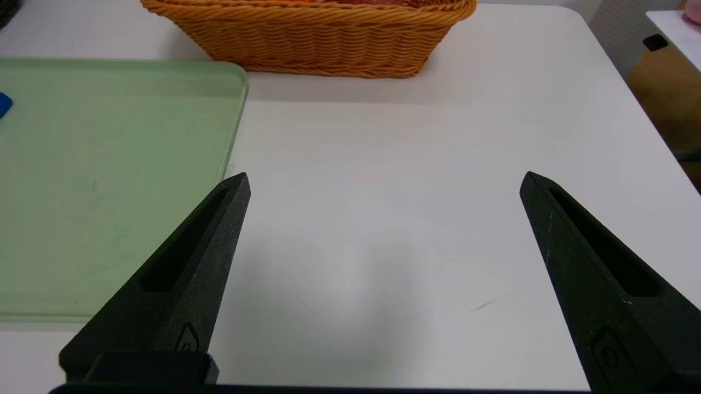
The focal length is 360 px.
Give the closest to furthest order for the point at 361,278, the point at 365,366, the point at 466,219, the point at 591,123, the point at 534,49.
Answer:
the point at 365,366 → the point at 361,278 → the point at 466,219 → the point at 591,123 → the point at 534,49

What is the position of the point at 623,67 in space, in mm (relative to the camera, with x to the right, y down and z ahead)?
(1145, -576, 1499)

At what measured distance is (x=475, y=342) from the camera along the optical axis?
226 millimetres

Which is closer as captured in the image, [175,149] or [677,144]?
[175,149]

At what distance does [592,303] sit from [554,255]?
2.2cm

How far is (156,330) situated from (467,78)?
39.7 cm

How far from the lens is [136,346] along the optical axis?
0.213 feet

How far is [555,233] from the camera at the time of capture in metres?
0.106

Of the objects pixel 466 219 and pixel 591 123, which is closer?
pixel 466 219

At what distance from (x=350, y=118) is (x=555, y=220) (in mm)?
265

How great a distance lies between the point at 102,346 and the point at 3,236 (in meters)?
0.287

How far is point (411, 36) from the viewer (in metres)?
0.321

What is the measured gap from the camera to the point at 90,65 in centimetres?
37.3

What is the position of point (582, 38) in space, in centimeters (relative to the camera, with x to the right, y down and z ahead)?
(28.7, -20.6, 44.4)

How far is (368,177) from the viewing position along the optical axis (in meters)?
0.304

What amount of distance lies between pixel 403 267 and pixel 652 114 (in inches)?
75.46

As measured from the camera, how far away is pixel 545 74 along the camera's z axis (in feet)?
1.310

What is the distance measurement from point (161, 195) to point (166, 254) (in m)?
0.226

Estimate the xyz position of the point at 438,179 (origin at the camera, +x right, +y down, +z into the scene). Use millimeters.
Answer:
(73, -19, 305)

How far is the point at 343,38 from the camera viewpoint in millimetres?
328

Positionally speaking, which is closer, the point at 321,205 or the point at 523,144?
the point at 321,205

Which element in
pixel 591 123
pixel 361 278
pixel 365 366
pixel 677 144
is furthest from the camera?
pixel 677 144

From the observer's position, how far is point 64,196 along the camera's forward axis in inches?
11.11
